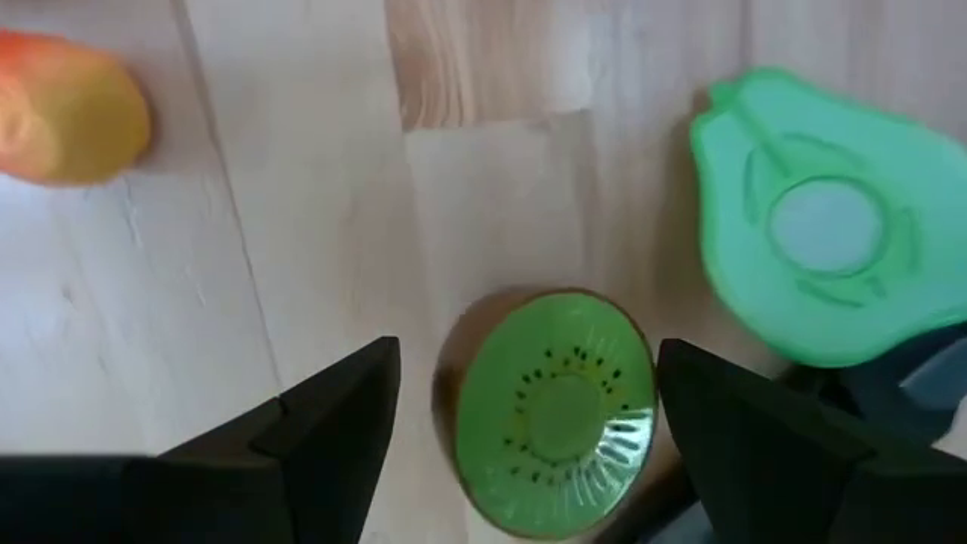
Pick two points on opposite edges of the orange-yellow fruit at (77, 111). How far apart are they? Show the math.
Actual size ≈ 2.8 cm
Edges: (77, 43), (77, 183)
Size in pixels = 183 - 43 = 140 px
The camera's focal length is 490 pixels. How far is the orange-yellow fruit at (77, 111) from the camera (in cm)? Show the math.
Depth = focal length · actual size / size in pixels = 490 · 2.8 / 140 = 9.8 cm
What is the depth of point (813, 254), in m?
0.093
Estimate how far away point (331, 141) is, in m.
0.114
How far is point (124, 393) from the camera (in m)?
0.132
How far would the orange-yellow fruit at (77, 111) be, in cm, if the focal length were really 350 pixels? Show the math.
Depth = focal length · actual size / size in pixels = 350 · 2.8 / 140 = 7.0 cm
